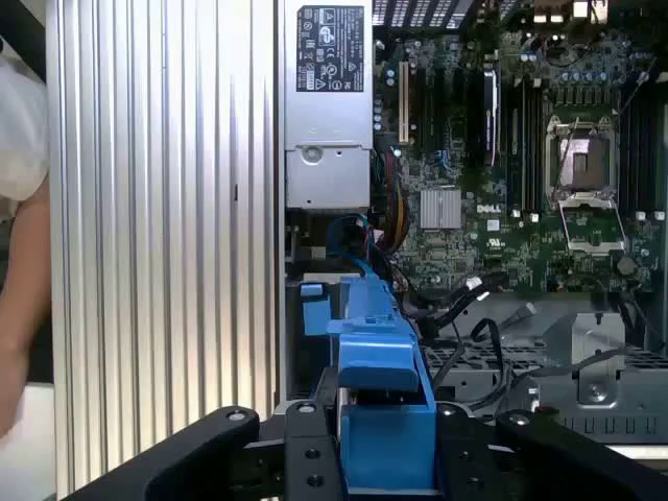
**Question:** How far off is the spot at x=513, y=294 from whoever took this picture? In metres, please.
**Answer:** 0.463 metres

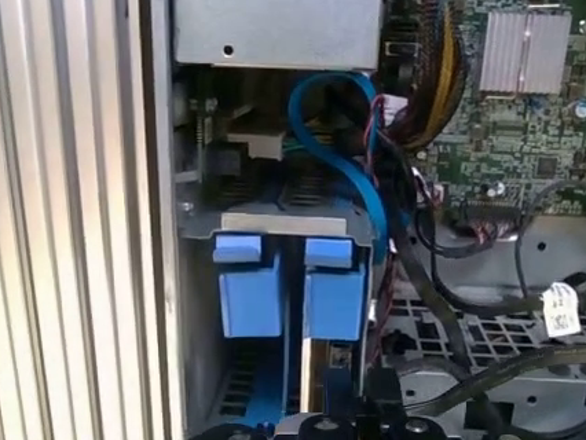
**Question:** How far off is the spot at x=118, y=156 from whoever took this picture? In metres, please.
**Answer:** 0.355 metres

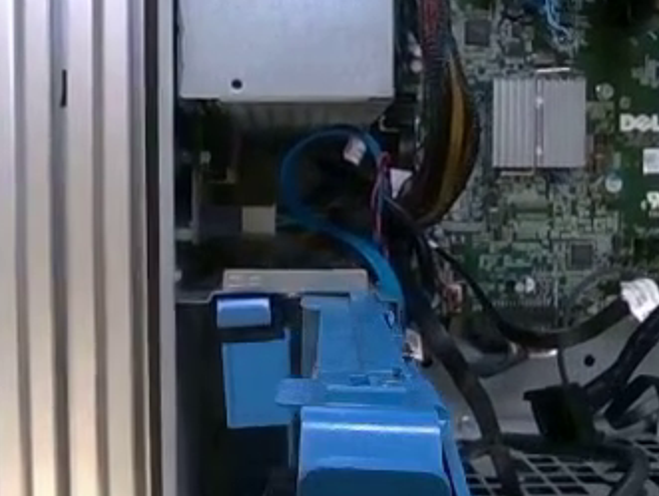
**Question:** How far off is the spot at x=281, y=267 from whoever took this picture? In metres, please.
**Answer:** 0.268 metres

